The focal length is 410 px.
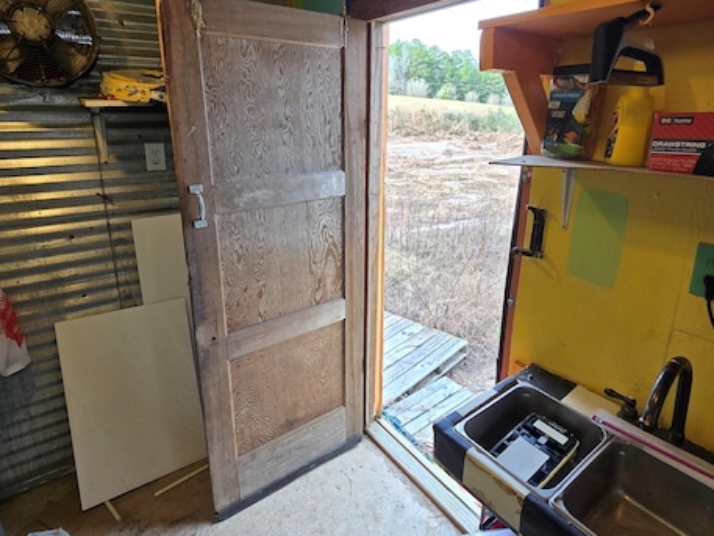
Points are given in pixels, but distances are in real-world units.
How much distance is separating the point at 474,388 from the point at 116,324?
6.91 feet

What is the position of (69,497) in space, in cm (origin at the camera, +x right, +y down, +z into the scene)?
(-132, 105, 201)

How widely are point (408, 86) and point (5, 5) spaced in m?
1.96

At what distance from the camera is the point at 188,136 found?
139 centimetres

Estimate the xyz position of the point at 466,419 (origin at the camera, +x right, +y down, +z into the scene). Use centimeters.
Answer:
(30, 41, 117)

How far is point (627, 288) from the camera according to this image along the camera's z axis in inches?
45.3

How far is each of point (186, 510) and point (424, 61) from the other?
2659mm

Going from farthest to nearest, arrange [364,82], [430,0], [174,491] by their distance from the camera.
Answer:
[174,491] → [364,82] → [430,0]

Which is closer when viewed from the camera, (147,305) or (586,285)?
(586,285)

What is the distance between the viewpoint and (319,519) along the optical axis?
6.22 feet

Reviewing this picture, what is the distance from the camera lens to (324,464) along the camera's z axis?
217cm

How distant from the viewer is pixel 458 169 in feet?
8.74

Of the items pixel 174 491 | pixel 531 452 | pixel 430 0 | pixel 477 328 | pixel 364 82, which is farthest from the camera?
pixel 477 328

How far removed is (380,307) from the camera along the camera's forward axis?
86.5 inches

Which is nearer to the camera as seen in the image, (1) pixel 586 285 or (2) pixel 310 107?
(1) pixel 586 285

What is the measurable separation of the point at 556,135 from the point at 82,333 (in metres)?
2.10

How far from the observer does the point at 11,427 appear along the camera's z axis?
6.37ft

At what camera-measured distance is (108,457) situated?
1999 mm

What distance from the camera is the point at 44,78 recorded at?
1.56m

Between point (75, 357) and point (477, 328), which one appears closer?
point (75, 357)

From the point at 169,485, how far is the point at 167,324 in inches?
30.0

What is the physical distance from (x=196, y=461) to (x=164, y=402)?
0.37 m

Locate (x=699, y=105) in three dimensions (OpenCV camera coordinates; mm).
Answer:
(800, -382, 929)
